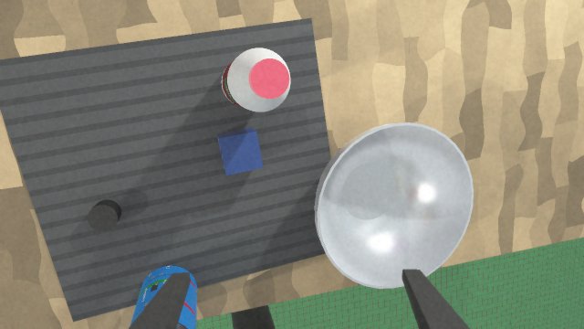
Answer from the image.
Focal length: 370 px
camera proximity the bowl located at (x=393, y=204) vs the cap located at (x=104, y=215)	The cap
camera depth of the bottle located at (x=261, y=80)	27.8 centimeters
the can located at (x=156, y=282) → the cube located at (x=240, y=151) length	17.5 centimeters
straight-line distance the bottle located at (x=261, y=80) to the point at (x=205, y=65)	16.9 centimeters
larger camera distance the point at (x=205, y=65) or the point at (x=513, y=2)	The point at (x=513, y=2)
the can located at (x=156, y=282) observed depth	41.2 centimeters
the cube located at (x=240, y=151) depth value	40.7 centimeters
